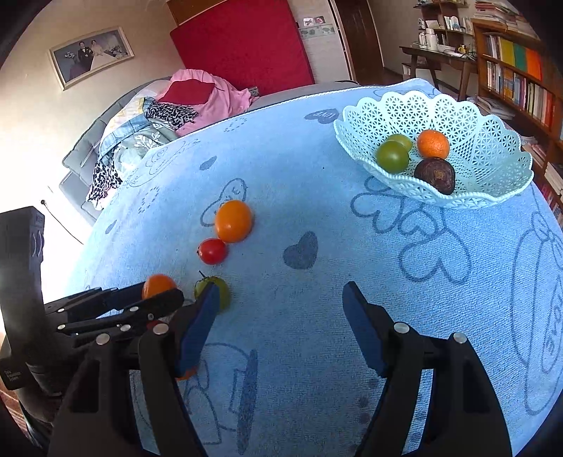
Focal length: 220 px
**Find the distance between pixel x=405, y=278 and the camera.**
13.7 centimetres

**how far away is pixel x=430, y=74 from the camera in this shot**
159.4 centimetres

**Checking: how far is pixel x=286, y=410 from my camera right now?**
10.8 centimetres

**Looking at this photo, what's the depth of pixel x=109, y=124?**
99.3 centimetres

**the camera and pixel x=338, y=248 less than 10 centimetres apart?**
no

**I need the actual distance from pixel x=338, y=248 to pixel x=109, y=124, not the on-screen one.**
162.1 centimetres

